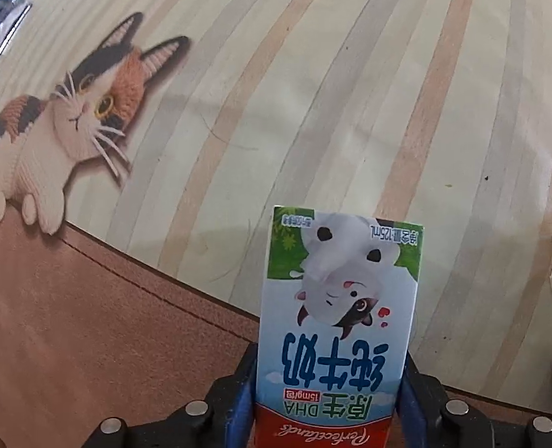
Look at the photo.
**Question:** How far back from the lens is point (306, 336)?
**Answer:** 8.9 cm

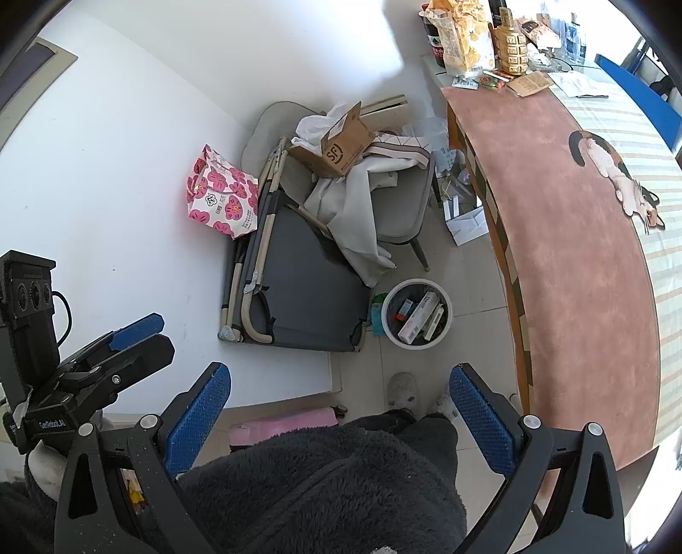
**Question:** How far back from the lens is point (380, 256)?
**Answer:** 91.7 cm

